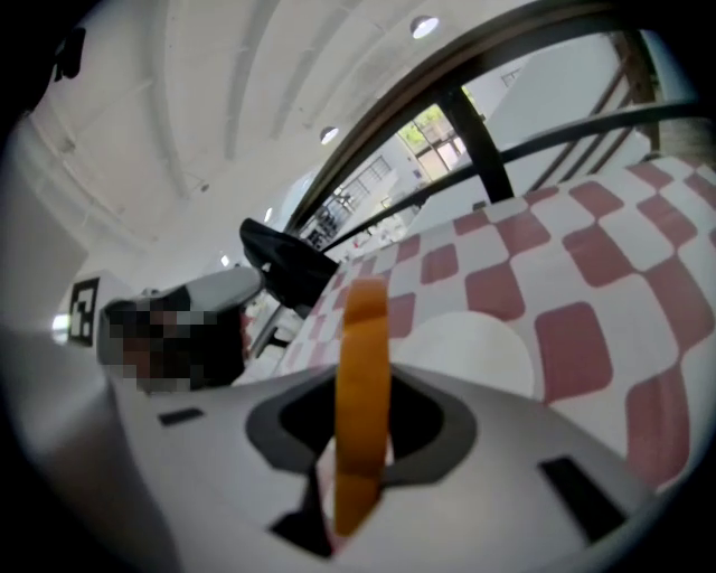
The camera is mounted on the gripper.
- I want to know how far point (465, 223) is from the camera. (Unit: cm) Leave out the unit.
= 27.6
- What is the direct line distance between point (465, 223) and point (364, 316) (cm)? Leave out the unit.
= 29.9
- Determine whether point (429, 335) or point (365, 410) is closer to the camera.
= point (365, 410)
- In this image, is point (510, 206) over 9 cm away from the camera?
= yes
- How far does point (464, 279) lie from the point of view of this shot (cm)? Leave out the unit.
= 21.1
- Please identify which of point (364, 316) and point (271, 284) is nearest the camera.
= point (364, 316)
